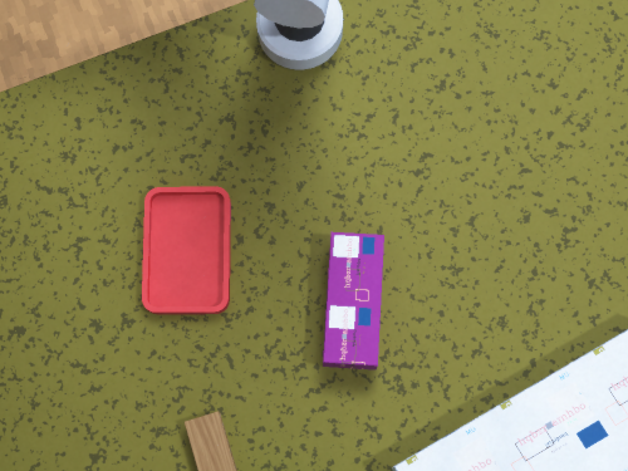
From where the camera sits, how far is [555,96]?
1.178 m

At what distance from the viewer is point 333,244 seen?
43.24 inches

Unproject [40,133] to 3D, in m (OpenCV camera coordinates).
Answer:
(-0.316, -0.118, 1.174)

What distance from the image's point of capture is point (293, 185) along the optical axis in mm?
1156

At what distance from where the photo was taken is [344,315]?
1080 mm

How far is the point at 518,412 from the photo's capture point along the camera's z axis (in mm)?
1035

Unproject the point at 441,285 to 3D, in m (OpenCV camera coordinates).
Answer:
(0.140, 0.055, 1.127)

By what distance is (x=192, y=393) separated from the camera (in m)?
1.101

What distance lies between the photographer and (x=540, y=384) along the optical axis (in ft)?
3.416

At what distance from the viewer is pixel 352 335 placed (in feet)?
3.525

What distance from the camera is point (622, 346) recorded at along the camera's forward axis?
1050mm

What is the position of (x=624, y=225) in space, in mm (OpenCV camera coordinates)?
(342, -11, 1141)
